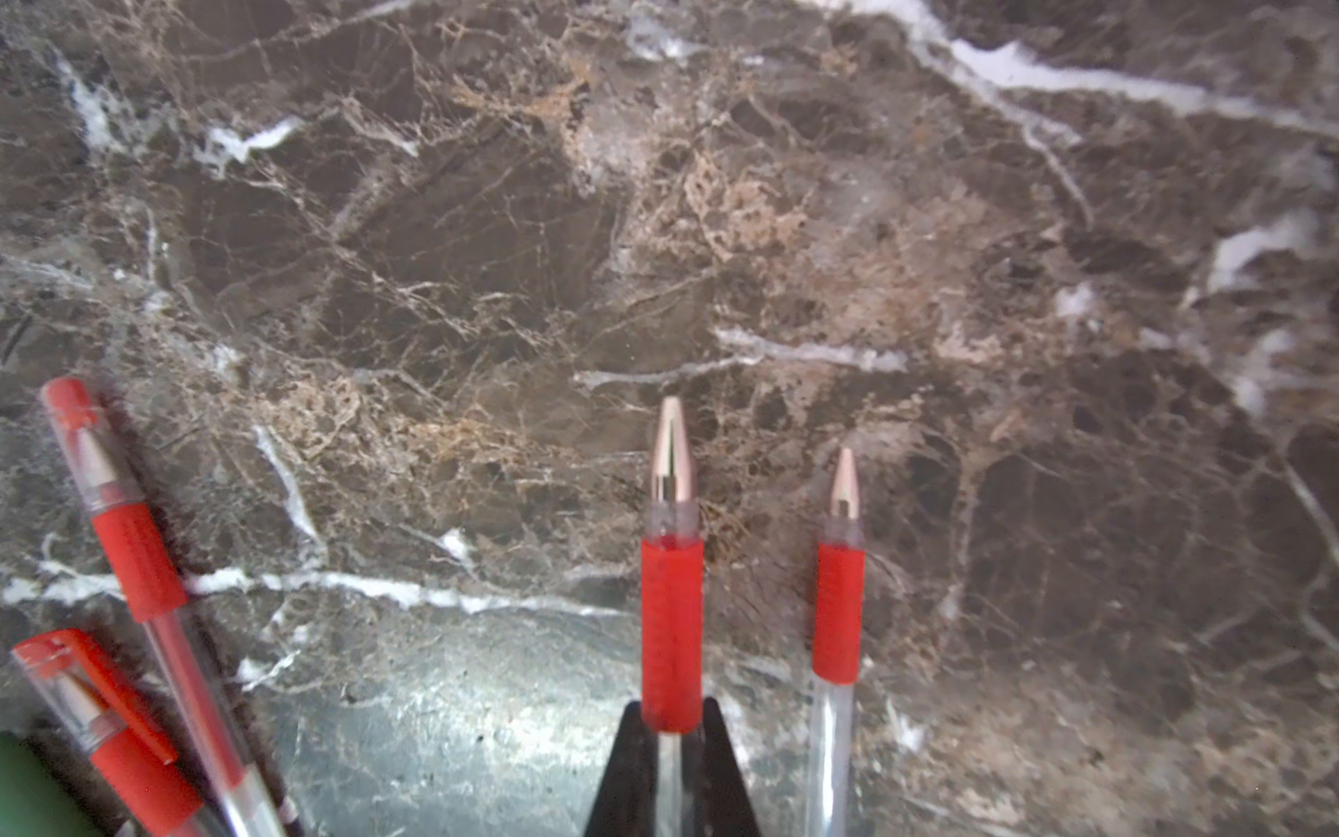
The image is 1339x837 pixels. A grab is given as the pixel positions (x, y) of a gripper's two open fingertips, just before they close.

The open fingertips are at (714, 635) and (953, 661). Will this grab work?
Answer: Yes

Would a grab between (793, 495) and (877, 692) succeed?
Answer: No

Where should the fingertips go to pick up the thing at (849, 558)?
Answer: [[768, 582], [902, 589]]

